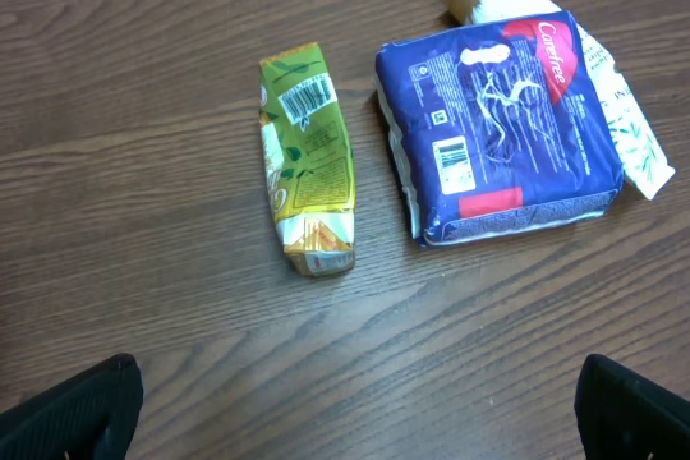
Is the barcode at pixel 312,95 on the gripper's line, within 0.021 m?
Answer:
No
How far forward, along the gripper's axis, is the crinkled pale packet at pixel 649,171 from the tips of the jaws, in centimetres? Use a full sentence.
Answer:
Ignoring sideways offset, the crinkled pale packet at pixel 649,171 is ahead of the fingertips along the approach axis by 18.8 cm.
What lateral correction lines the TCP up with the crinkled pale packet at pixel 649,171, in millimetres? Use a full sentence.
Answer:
With respect to the gripper tips, the lateral displacement of the crinkled pale packet at pixel 649,171 is 195 mm right.
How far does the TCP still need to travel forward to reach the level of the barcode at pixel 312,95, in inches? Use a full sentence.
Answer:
For the fingertips to be even with the barcode at pixel 312,95, the arm must advance 7.2 in.
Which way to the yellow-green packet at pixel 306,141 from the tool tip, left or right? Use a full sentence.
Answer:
For alignment with the yellow-green packet at pixel 306,141, the direction of travel is left.
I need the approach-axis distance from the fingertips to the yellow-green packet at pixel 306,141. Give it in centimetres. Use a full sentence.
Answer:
To be level with the yellow-green packet at pixel 306,141, the gripper must still advance 17.7 cm.
